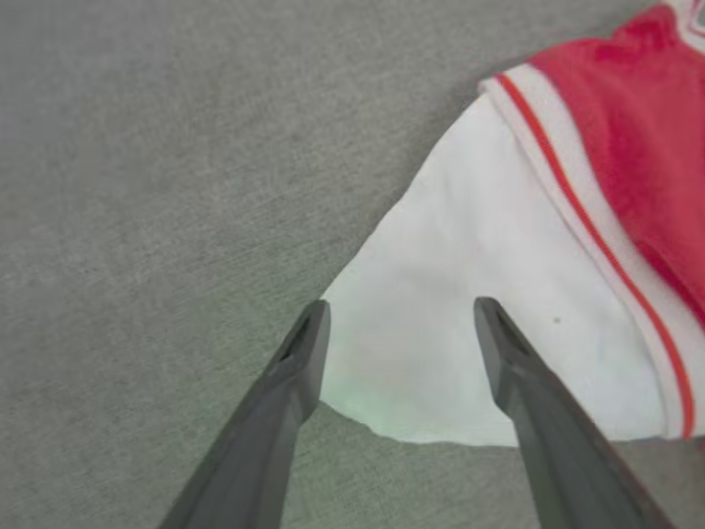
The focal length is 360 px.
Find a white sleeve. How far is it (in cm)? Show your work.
Location: (474, 239)
Opposite edges: (341, 412), (586, 255)
Size in pixels = √((586 − 341)² + (412 − 255)²) = 291 px
True size ≈ 9.9 cm
Distance = focal length × true size ÷ size in pixels = 360 × 9.9 ÷ 291 = 12.2 cm
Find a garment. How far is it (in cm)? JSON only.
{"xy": [695, 131], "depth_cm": 13.5}
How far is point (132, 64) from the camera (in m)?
0.146
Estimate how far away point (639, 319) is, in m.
0.116
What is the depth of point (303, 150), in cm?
14.3
